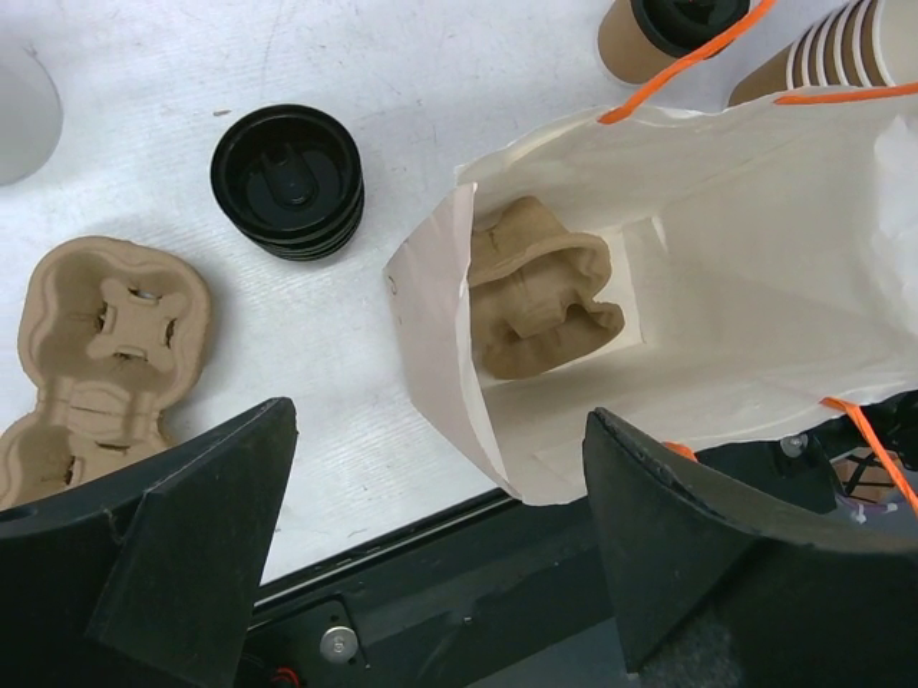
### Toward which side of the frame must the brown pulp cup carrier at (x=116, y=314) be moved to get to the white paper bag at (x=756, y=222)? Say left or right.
right

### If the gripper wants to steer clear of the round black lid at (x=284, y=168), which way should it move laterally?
right

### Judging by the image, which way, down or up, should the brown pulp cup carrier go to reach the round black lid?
up

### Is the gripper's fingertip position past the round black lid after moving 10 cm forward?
no

